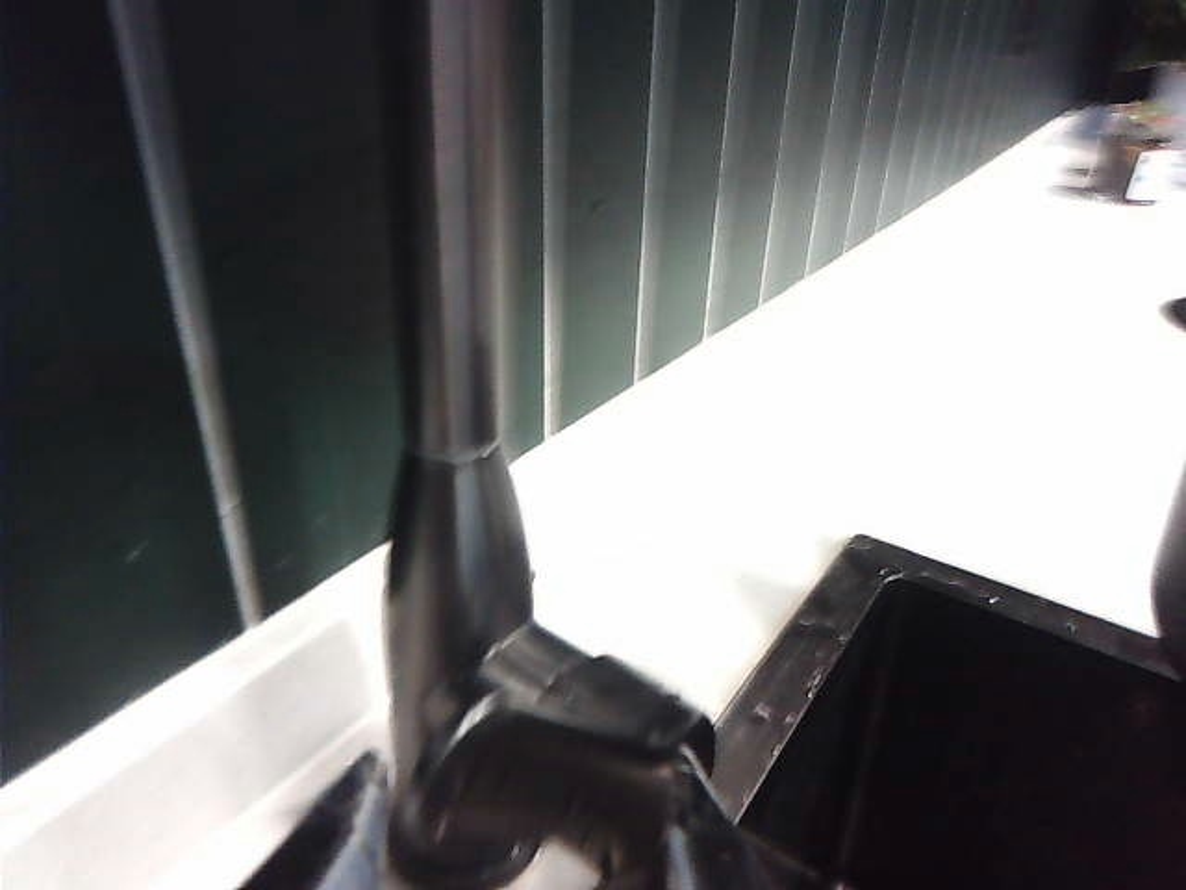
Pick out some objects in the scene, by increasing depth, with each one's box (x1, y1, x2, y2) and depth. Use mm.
black faucet: [389, 0, 769, 888], 139 mm
black sink: [715, 538, 1186, 890], 409 mm

